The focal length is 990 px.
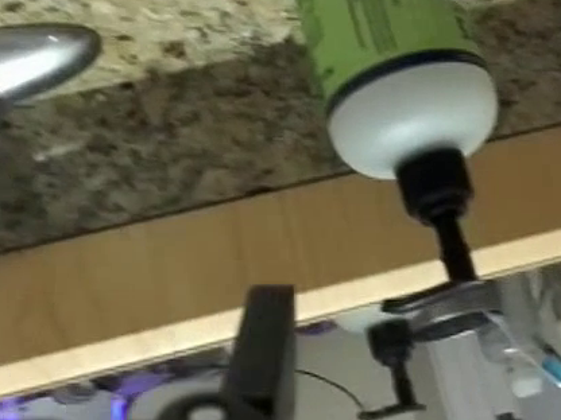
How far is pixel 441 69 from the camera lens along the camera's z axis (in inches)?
14.34

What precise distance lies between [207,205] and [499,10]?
0.637 ft

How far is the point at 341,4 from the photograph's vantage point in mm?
380

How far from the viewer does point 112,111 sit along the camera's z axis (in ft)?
1.747

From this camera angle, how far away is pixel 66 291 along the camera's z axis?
49.4cm

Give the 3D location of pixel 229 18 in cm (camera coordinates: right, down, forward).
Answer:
(-2.4, -9.6, 50.2)

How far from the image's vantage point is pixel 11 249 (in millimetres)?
506

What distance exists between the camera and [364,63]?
14.55 inches

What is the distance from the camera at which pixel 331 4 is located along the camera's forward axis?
1.262ft

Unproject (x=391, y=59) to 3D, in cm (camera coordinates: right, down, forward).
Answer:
(4.2, -5.6, 36.5)

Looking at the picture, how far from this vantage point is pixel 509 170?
1.659ft

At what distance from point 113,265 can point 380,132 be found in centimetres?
18.2

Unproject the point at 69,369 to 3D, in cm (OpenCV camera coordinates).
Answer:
(-9.8, 7.6, 48.2)

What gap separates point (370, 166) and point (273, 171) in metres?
0.131

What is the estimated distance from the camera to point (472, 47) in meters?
0.376
